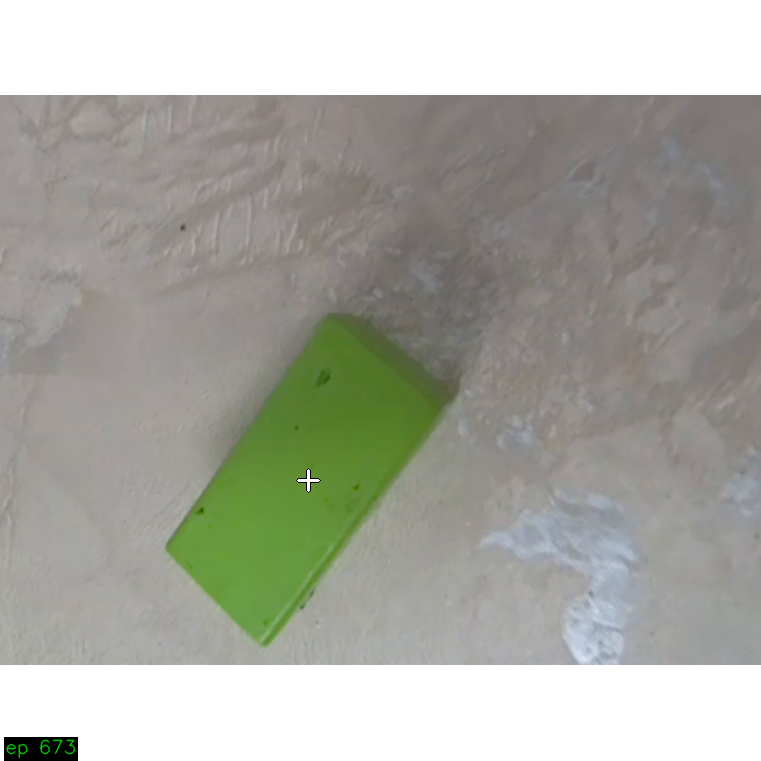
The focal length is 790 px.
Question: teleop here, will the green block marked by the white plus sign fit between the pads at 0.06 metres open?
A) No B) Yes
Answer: B

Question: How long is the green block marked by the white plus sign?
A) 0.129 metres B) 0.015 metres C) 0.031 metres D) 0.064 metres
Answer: D

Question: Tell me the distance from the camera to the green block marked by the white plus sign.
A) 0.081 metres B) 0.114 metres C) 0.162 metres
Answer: C

